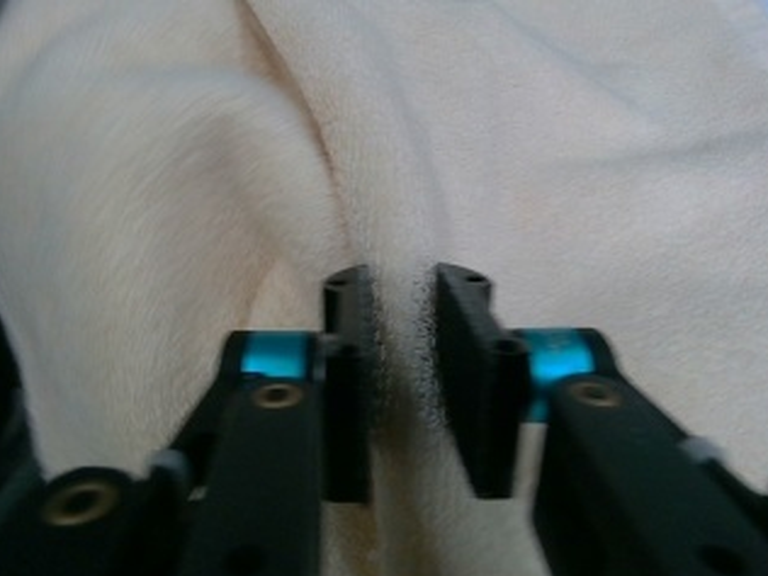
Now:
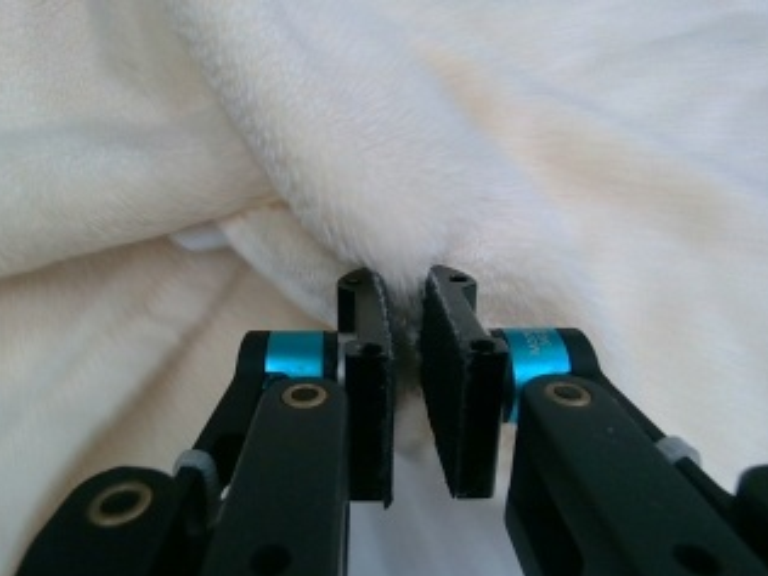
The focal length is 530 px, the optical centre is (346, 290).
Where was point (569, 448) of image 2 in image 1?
on the gripper
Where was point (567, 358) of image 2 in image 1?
on the gripper
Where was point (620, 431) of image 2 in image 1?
on the gripper
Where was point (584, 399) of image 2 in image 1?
on the gripper
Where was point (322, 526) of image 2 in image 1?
on the gripper
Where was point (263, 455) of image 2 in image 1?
on the gripper
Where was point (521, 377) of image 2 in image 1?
on the gripper
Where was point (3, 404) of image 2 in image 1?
hidden
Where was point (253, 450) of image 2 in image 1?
on the gripper
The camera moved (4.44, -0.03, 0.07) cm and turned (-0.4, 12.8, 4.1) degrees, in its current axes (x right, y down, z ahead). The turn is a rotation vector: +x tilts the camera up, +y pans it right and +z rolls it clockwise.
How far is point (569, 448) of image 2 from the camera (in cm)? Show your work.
Same point in image 1: it moves with the camera, so can't triangulate
Depth ≈ 5.9 cm
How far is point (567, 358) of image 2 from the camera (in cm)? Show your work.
Same point in image 1: it moves with the camera, so can't triangulate
Depth ≈ 8.0 cm
